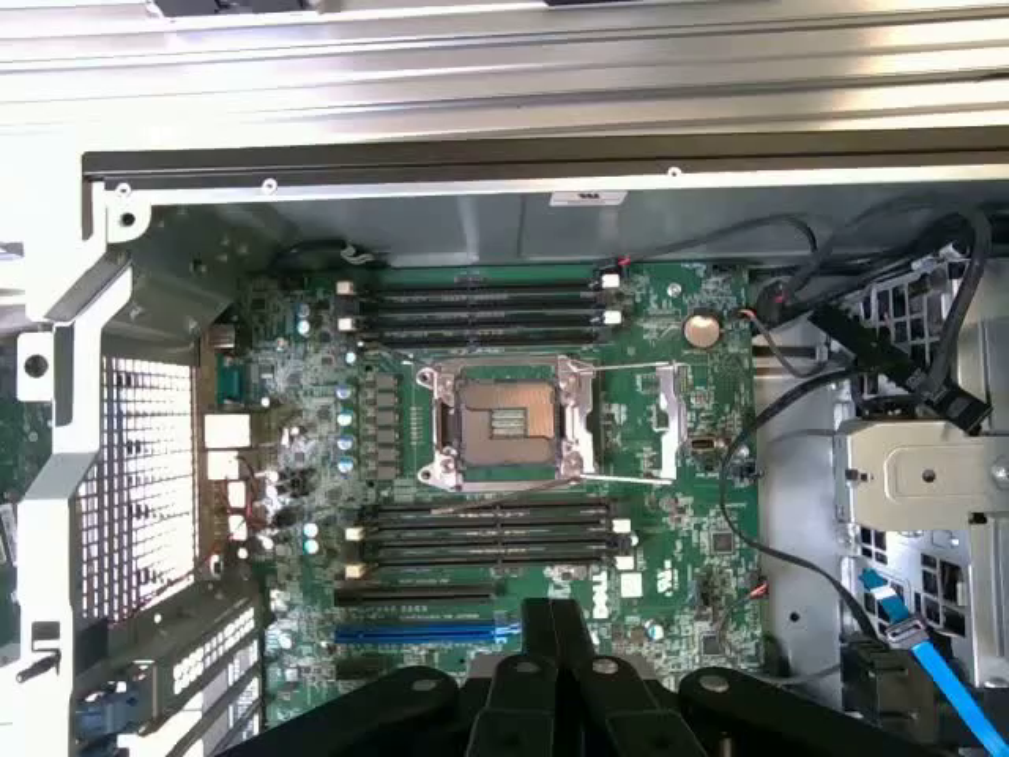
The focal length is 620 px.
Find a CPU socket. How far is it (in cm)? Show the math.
Location: (510, 417)
Edges: (433, 425), (587, 423)
Size in the image = √((587 − 433)² + (425 − 423)²) = 154 px
Actual size ≈ 8.8 cm
Distance = focal length × actual size / size in the image = 620 × 8.8 / 154 = 35.4 cm
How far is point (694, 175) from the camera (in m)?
0.211
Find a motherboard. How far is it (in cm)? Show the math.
Location: (478, 440)
Edges: (233, 502), (721, 457)
Size in the image = √((721 − 233)² + (502 − 457)²) = 490 px
Actual size ≈ 27.6 cm
Distance = focal length × actual size / size in the image = 620 × 27.6 / 490 = 34.9 cm
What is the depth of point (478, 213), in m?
0.264
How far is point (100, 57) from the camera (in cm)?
38.5
